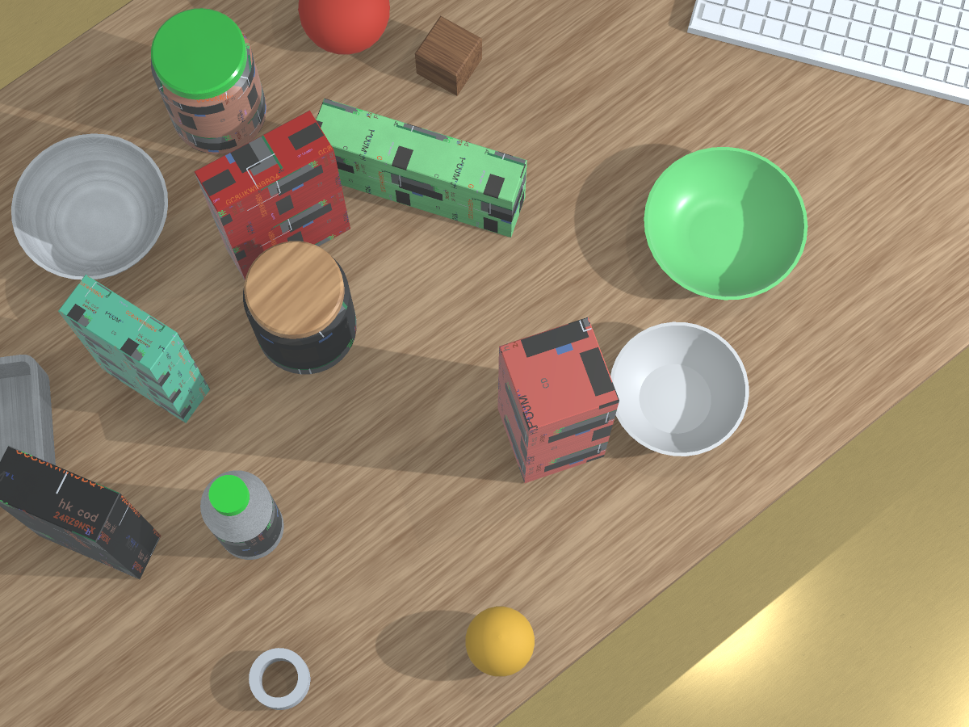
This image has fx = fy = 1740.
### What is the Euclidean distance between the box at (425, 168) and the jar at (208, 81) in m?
0.19

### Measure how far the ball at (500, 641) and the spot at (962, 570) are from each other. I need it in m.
1.03

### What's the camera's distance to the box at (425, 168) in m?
1.47

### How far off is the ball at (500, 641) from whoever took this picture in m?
1.39

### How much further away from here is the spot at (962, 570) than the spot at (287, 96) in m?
0.64

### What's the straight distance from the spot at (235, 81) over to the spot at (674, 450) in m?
0.48

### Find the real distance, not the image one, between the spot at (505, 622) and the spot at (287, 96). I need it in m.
0.53

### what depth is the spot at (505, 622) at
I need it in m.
1.40

